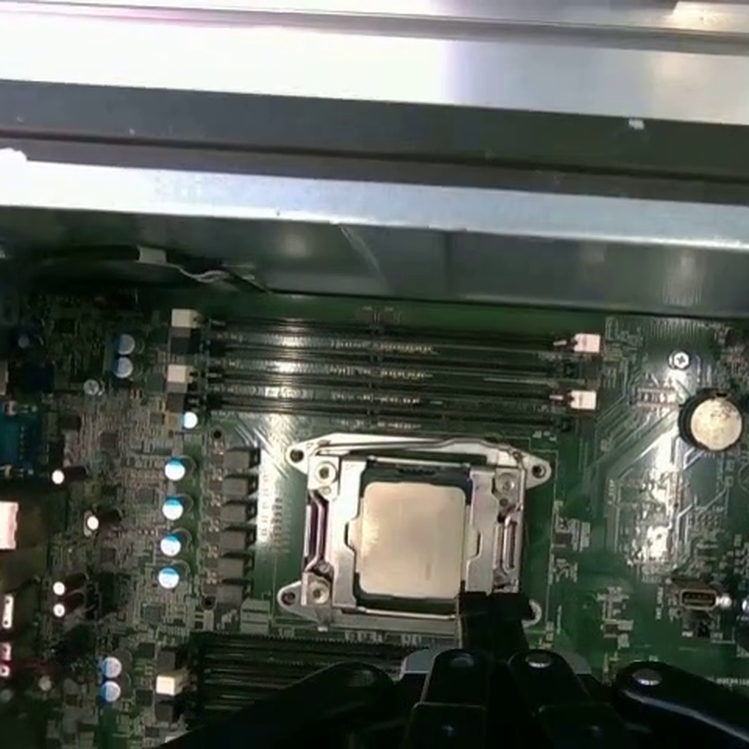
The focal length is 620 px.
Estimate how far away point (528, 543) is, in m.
0.245
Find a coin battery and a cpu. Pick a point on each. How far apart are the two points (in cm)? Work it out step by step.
Coin battery: pixel (712, 418), depth ≈ 23.9 cm
Cpu: pixel (409, 539), depth ≈ 23.7 cm
Offset in the image plane ≈ 12.6 cm
Depth offset = 23.9 - 23.7 = 0.2 cm
Straight-line distance = √(offset in the image plane² + depth offset²) = √(12.6² + 0.2²) = 12.6 cm
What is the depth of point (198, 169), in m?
0.093
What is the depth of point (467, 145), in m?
0.093
